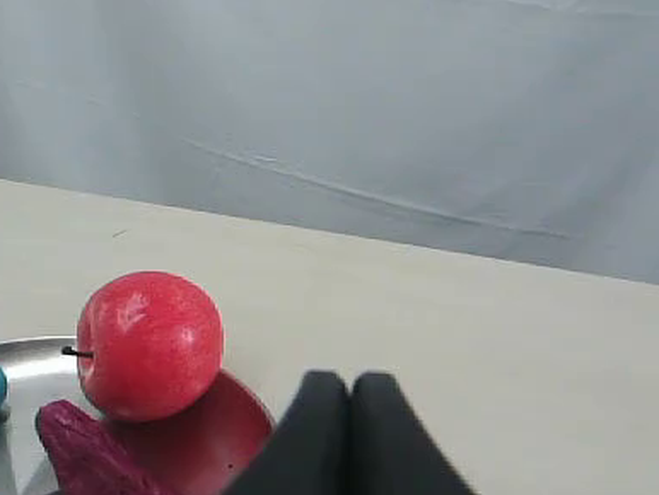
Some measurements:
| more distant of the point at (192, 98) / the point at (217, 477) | point at (192, 98) |
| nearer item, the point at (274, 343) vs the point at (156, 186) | point at (274, 343) |
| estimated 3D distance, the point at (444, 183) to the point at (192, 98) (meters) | 0.335 |
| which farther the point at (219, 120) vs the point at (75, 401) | point at (219, 120) |
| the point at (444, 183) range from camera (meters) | 1.049 |
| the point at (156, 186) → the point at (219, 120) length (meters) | 0.127 |
